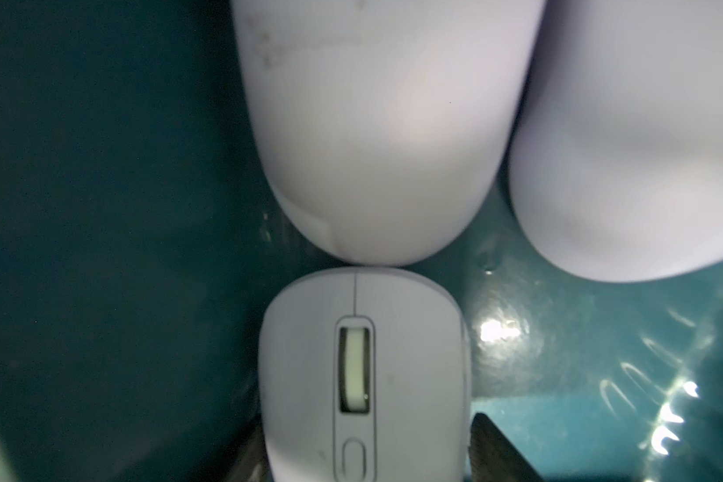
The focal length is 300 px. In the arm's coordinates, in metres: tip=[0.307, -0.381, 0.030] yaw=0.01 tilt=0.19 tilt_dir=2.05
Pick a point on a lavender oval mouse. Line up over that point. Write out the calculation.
Lavender oval mouse: at (363, 376)
Going straight down, the gripper lands at: (369, 424)
Error right in the image ≈ 0.000 m
Error up in the image ≈ 0.025 m
Image right, in the arm's axes = (cos(yaw), sin(yaw)) = (cos(0.01), sin(0.01)) = (1.000, 0.010)
Image up, in the arm's axes = (-sin(yaw), cos(yaw)) = (-0.010, 1.000)
Move = error right × image right + error up × image up = 0.000 × (1.000, 0.010) + 0.025 × (-0.010, 1.000) = (0.000, 0.025) m
New position = tip + move = (0.307, -0.381) + (0.000, 0.025) = (0.307, -0.356) m
Length of the move = √(0.000² + 0.025²) = 0.025 m
Lined up before moving (within 0.02 m)? 0.025 ≥ 0.02, so no
